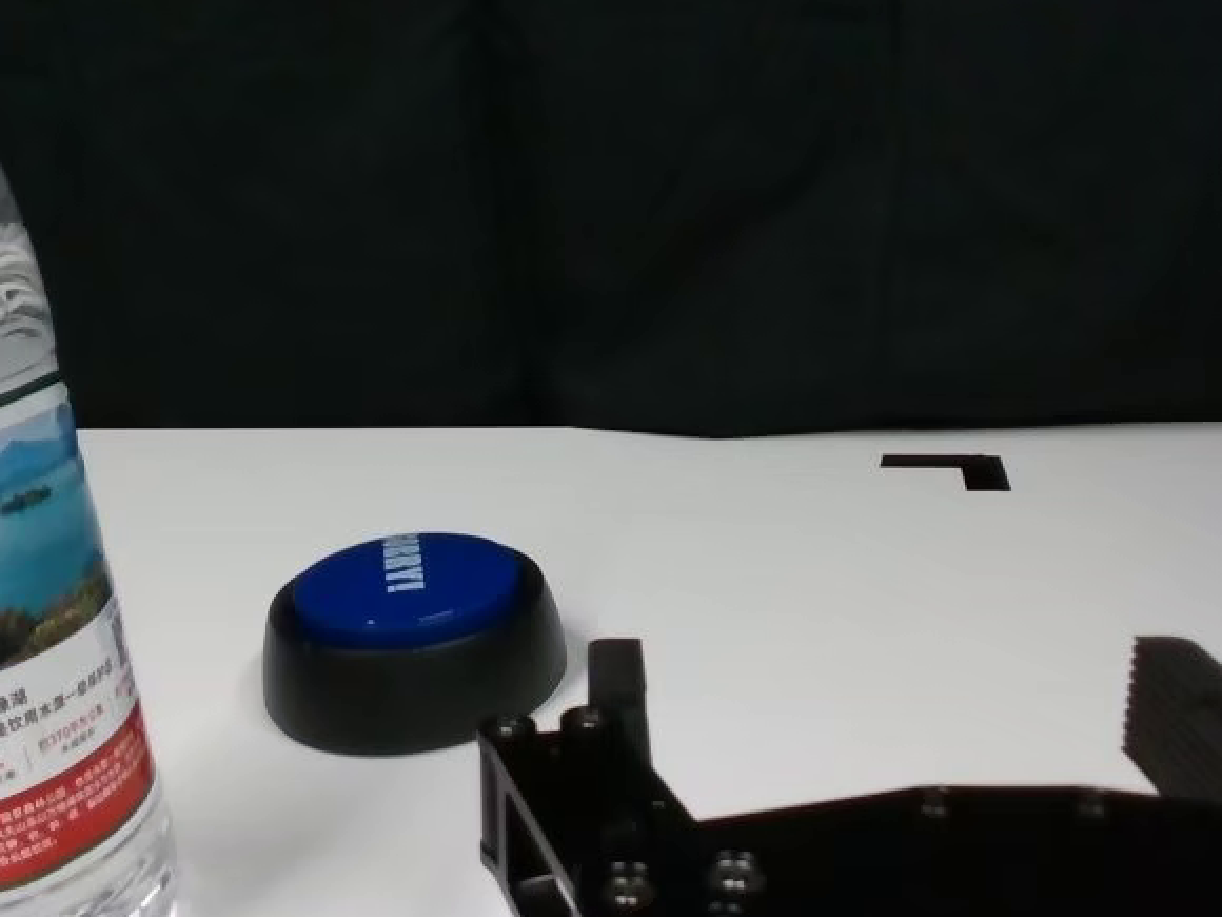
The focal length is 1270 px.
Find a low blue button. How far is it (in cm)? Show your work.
Pixel: (414, 633)
Edge pixels: (264, 645), (565, 645)
Size in the image = 565 - 264 = 301 px
True size ~ 8.4 cm
Distance from the camera = focal length * true size / size in the image = 1270 * 8.4 / 301 = 35.4 cm
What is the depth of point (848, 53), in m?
0.50
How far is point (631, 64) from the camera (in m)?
0.52
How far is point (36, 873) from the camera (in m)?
0.24
